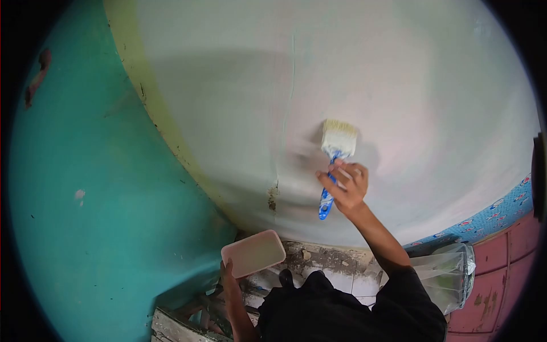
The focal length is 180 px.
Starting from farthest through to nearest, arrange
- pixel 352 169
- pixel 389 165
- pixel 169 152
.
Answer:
pixel 169 152, pixel 389 165, pixel 352 169

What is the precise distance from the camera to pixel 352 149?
0.298m

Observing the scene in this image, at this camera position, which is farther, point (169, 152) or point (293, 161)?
point (169, 152)

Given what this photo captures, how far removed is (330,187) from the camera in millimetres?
299

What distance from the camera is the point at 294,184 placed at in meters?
0.544

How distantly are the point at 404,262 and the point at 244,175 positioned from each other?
1.808 feet

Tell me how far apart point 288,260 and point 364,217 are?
1220mm

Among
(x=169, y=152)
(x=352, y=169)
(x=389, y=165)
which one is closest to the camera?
(x=352, y=169)

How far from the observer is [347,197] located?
11.49 inches

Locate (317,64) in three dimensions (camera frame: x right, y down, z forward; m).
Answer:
(0.059, -0.168, 0.216)

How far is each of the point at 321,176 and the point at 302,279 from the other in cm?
132.7

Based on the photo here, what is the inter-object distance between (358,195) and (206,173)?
54.8 centimetres

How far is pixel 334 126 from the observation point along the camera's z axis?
30.0cm

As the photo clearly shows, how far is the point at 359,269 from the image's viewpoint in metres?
1.317

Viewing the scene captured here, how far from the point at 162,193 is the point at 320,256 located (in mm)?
1340

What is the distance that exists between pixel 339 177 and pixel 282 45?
230mm

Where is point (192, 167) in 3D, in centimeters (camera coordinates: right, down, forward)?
(-32.5, -3.9, 61.2)

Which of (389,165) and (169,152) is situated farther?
(169,152)

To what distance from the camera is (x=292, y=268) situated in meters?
1.355

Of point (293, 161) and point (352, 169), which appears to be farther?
point (293, 161)

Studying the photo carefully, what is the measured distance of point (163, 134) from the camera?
0.456 metres

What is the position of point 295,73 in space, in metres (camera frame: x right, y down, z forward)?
(0.028, -0.163, 0.237)

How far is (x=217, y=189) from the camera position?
76.1 cm
